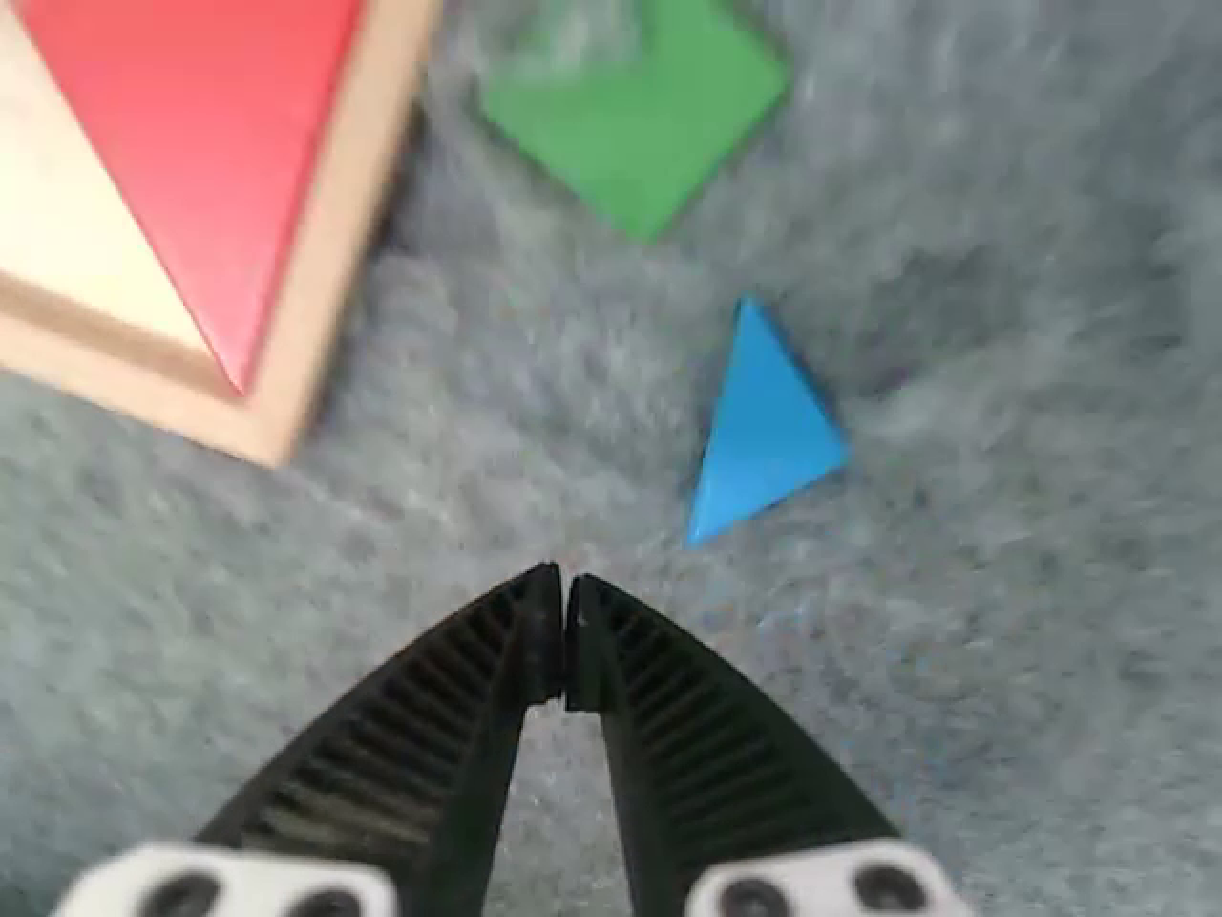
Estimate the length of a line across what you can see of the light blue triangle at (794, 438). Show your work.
True span ≈ 2.4 cm
Opposite edges: (712, 419), (846, 450)
Span in the image = √((846 - 712)² + (450 - 419)²) = 138 px
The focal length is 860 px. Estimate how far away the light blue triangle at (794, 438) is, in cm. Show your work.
Distance = focal length × true span / span in the image = 860 × 2.4 / 138 = 15.0 cm
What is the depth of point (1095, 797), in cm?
19.5
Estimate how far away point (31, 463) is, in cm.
16.7
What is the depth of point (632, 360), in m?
0.156
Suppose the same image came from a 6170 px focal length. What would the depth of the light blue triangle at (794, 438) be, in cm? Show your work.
Distance = focal length × true span / span in the image = 6170 × 2.4 / 138 = 107.3 cm
